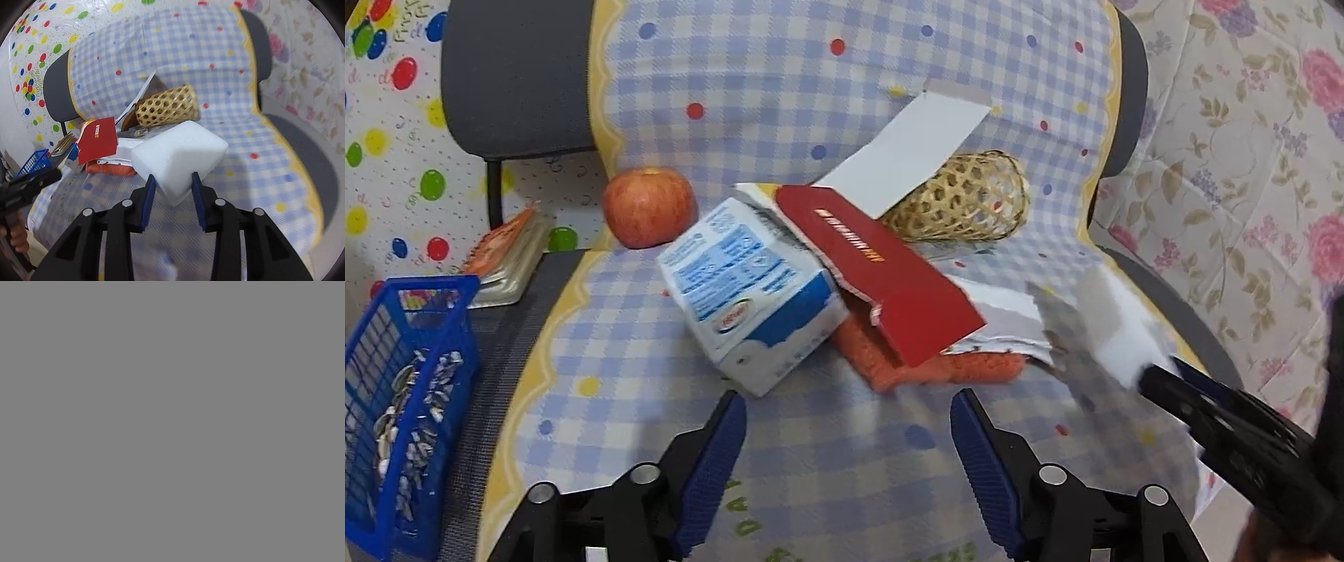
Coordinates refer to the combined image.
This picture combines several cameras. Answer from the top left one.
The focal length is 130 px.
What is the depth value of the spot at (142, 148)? Estimated at 13.3 cm.
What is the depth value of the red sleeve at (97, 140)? Estimated at 21.0 cm.
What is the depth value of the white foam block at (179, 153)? Estimated at 13.1 cm.
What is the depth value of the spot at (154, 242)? Estimated at 11.6 cm.
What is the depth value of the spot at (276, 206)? Estimated at 11.6 cm.
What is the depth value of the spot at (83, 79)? Estimated at 30.8 cm.
